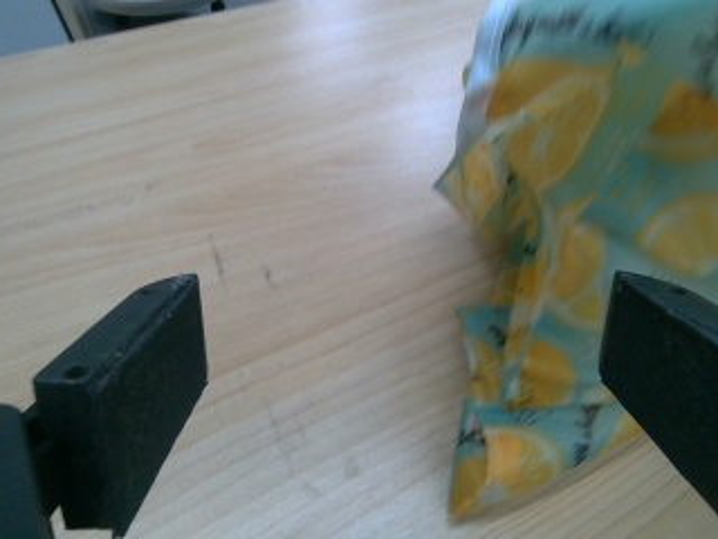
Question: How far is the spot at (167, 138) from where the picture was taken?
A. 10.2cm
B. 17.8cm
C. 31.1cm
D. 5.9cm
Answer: C

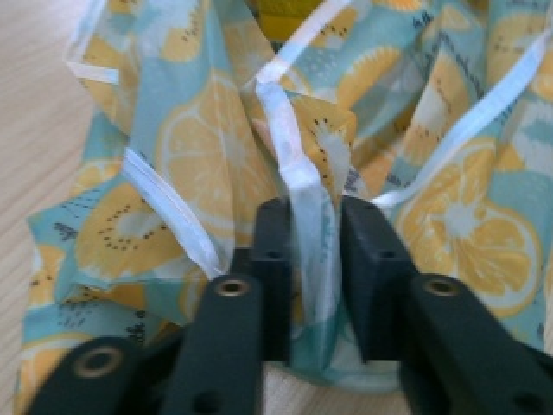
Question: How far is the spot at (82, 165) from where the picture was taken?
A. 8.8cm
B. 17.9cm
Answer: B

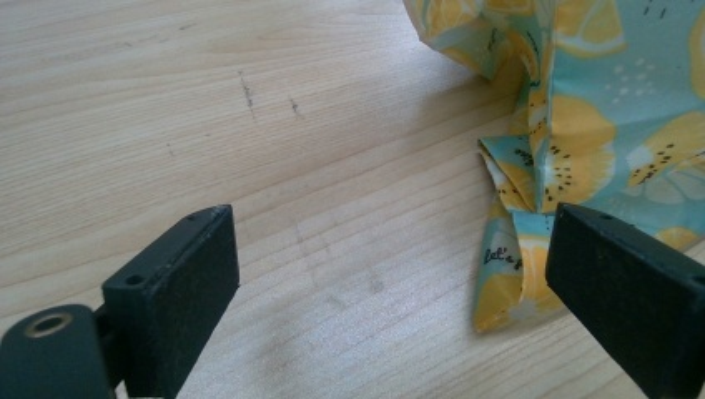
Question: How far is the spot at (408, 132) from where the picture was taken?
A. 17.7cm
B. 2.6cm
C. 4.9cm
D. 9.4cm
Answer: A

